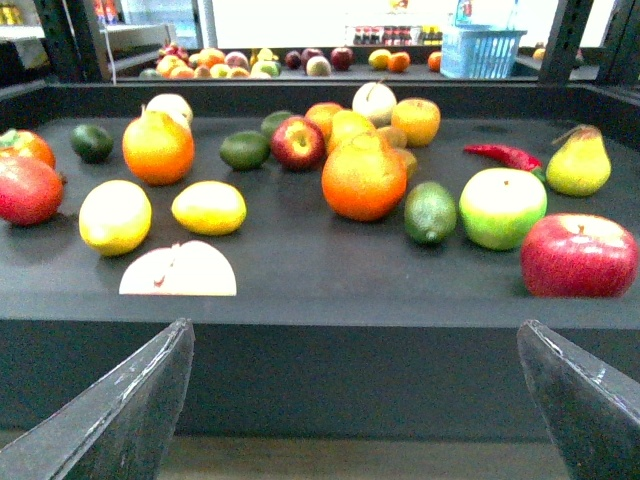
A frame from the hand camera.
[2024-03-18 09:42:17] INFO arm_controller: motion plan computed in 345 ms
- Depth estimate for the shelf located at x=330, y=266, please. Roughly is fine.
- 403 millimeters.
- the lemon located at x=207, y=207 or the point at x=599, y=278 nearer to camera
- The point at x=599, y=278.
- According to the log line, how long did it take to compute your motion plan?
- 345 ms
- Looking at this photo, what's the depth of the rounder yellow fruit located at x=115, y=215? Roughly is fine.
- 390 millimeters.
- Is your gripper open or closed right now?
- Open, fingers wide apart
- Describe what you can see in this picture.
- Assorted fruits and vegetables in red, orange, yellow and green are spread out on a dark surface, with more produce and a light blue basket in the background and two gripper fingers at the bottom corners.
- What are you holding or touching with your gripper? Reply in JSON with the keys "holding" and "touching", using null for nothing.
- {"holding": null, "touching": null}
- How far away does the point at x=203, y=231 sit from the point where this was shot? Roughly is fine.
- 440 millimeters.
